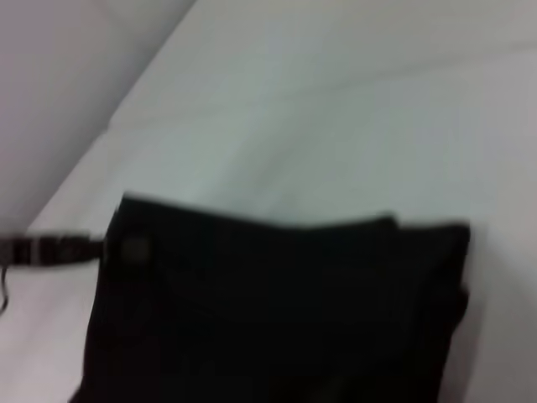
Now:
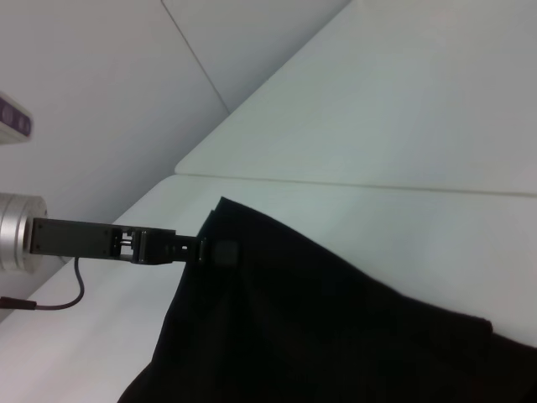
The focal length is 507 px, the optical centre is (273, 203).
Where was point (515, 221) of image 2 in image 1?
[412, 99]
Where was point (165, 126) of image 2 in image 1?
[87, 89]
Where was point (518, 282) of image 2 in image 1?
[417, 153]
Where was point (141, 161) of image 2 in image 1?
[71, 130]
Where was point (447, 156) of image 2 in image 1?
[351, 55]
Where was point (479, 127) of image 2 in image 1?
[377, 20]
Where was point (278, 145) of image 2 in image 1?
[200, 83]
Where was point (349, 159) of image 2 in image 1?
[265, 80]
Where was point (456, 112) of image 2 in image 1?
[356, 12]
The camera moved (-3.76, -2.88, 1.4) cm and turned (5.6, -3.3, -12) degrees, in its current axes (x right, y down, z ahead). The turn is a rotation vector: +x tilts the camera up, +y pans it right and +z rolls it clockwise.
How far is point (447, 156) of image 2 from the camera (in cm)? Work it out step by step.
In image 1: (351, 55)
Lens distortion: small
Corrected for the turn = (351, 55) rotated by (-5.6, 3.3, 12) degrees = (403, 128)
Disparity in x = 403 - 447 = -44 px
Pixels from centre = 403 - 273 = 130 px
Depth = (focal length * move right - pixels from centre * move ahead) / disparity = (507 * (-3.76) - 130 * 1.4) / (-44) = (-1906.32 - 182) / (-44) = -2088.32 / (-44) = 47.5 cm
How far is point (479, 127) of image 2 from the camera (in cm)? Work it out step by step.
In image 1: (377, 20)
Lens distortion: small
Corrected for the turn = (377, 20) rotated by (-5.6, 3.3, 12) degrees = (435, 100)
Disparity in x = 435 - 479 = -44 px
Pixels from centre = 435 - 273 = 162 px
Depth = (focal length * move right - pixels from centre * move ahead) / disparity = (507 * (-3.76) - 162 * 1.4) / (-44) = (-1906.32 - 226.8) / (-44) = -2133.12 / (-44) = 48.5 cm
